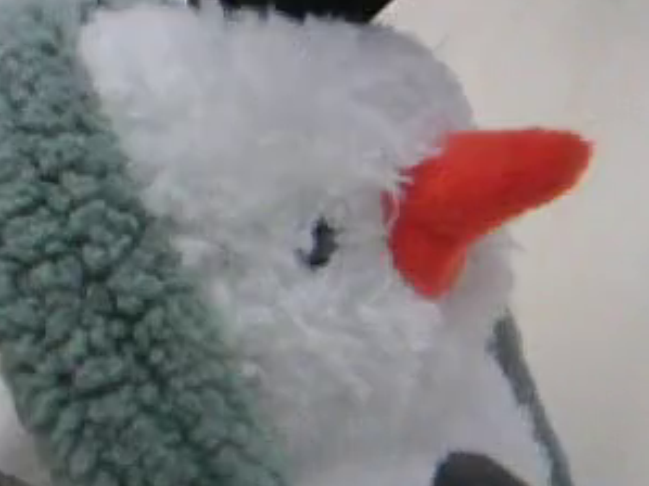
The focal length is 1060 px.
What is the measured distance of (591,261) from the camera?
49.8 cm

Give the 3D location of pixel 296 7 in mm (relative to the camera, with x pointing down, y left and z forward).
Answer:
(-44, 5, 203)

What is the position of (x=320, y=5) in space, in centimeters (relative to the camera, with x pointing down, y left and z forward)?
(-4.5, 0.1, 20.4)

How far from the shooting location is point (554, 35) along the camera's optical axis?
80.4 cm

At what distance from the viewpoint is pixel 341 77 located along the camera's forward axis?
184 mm

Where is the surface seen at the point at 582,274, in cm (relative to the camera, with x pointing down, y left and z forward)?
(1.4, -11.3, 48.5)

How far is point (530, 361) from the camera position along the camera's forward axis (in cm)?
42.0

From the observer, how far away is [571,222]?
531mm

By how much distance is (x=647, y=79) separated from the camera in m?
0.722

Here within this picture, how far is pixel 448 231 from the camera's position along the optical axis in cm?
17.6

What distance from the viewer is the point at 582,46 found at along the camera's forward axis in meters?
0.780

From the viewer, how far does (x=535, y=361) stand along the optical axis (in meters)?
0.420
